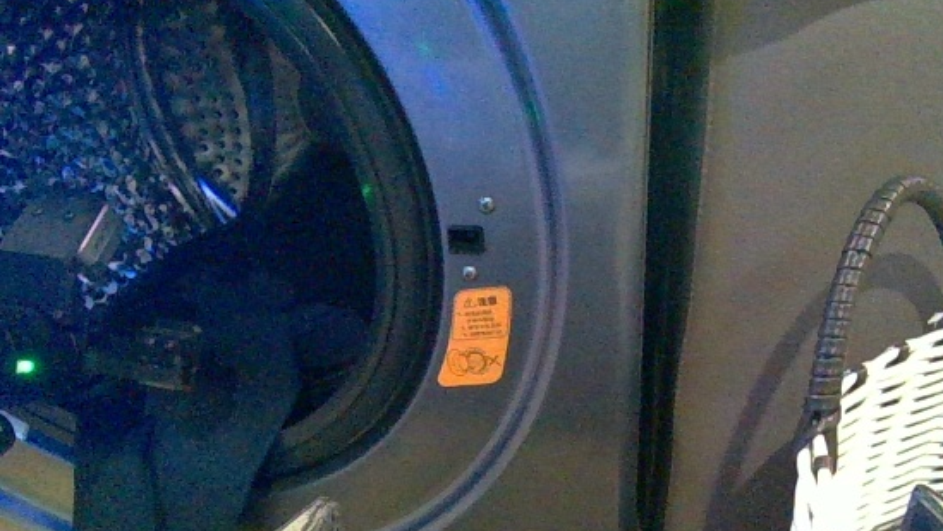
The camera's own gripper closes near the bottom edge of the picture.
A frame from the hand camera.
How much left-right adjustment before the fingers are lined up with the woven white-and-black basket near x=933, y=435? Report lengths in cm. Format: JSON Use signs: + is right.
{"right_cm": 19.3}
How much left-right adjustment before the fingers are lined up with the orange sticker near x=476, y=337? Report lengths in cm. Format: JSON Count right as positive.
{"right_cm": -4.9}
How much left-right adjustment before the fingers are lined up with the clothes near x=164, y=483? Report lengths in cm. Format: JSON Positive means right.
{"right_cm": -26.1}
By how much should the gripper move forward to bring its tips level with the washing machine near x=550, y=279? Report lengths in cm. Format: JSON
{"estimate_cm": 24.7}
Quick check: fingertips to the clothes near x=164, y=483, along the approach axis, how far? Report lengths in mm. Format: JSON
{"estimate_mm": 265}
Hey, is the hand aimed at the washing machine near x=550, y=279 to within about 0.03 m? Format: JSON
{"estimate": false}
